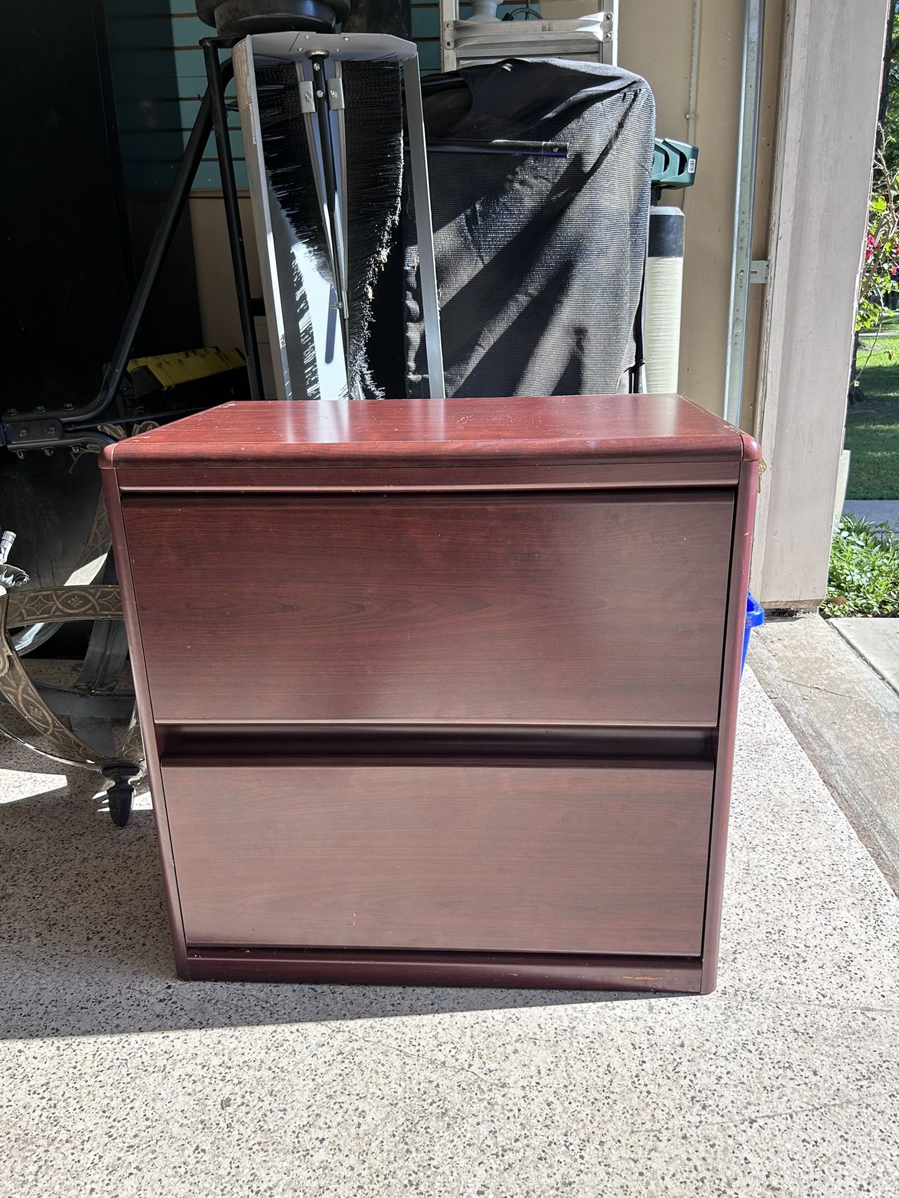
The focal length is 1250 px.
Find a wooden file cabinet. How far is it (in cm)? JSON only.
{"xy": [439, 683], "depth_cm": 178.0}
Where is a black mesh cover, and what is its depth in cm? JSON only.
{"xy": [536, 231], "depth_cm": 269.5}
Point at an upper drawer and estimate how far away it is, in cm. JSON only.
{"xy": [435, 605], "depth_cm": 174.4}
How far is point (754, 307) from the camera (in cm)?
313.0
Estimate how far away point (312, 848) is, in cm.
187.9
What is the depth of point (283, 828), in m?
1.872
